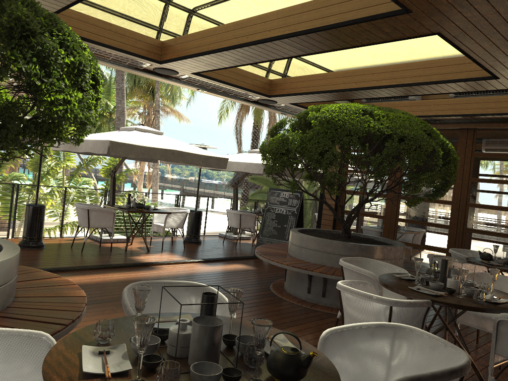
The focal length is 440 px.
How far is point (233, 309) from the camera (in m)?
2.025
